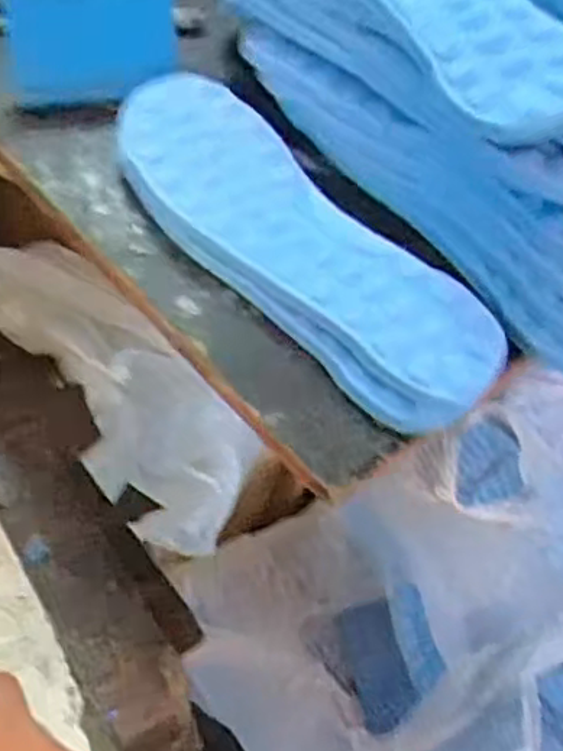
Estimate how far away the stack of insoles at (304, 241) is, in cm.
42.4
